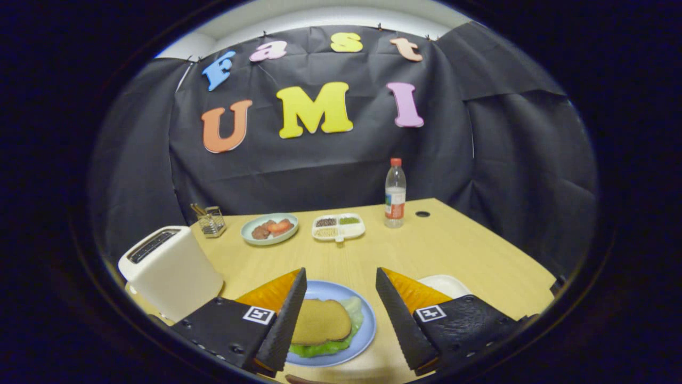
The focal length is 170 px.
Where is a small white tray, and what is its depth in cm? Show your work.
Position in the image: (337, 231)
Endpoints: (312, 230), (364, 225)
Apparent span = √((364 − 312)² + (230 − 225)²) = 52 px
True span ≈ 15.8 cm
Depth = focal length × true span ÷ apparent span = 170 × 15.8 ÷ 52 = 51.7 cm
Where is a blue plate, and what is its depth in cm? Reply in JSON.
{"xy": [323, 289], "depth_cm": 25.0}
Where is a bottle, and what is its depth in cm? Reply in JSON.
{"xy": [396, 183], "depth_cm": 45.5}
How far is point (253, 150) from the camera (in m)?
0.720
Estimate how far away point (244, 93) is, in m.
0.633
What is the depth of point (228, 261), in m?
0.345
